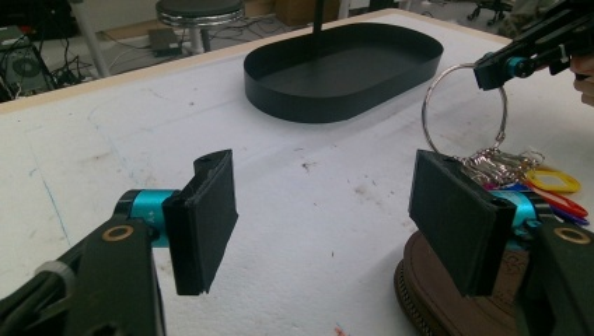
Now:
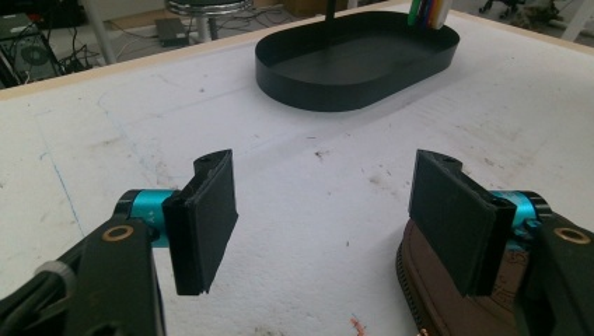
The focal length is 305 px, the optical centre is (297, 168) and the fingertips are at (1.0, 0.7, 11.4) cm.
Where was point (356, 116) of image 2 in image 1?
[342, 127]
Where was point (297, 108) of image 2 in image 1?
[285, 120]
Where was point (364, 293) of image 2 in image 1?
[348, 302]
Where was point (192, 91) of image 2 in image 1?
[182, 105]
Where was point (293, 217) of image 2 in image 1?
[280, 229]
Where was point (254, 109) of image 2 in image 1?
[242, 122]
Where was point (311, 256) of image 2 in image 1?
[297, 267]
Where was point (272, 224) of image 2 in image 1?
[259, 236]
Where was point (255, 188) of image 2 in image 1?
[243, 200]
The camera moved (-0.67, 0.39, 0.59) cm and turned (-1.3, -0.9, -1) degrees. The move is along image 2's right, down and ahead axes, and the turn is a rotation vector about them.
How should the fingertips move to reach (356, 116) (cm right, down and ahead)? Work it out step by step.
In image 1: (342, 127)
Lens distortion: small
With the camera's turn undone = (342, 127) rotated by (1.3, 0.9, 1) degrees = (348, 121)
Parallax in x = 348 - 356 = -8 px, too small to triangulate
Estimated depth ~ 30.1 cm
Right of the camera = (x - centre x) * depth / focal length = (356 - 297) * 30.1 / 305 = 5.8 cm
Down from the camera = (y - centre y) * depth / focal length = (116 - 168) * 30.1 / 305 = -5.1 cm
From the fingertips = (right, down, depth) - fingertips = (5.8, -5.1, 30.1) - (1.0, 0.7, 11.4) = (4.8, -5.8, 18.7) cm
Between the fingers? no
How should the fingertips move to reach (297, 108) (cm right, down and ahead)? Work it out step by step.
In image 1: (285, 120)
Lens distortion: small
With the camera's turn undone = (285, 120) rotated by (1.3, 0.9, 1) degrees = (291, 113)
Parallax in x = 291 - 297 = -6 px, too small to triangulate
Estimated depth ~ 30.7 cm
Right of the camera = (x - centre x) * depth / focal length = (297 - 297) * 30.7 / 305 = 0.0 cm
Down from the camera = (y - centre y) * depth / focal length = (108 - 168) * 30.7 / 305 = -6.0 cm
From the fingertips = (right, down, depth) - fingertips = (0.0, -6.0, 30.7) - (1.0, 0.7, 11.4) = (-1.0, -6.7, 19.3) cm
Between the fingers? no
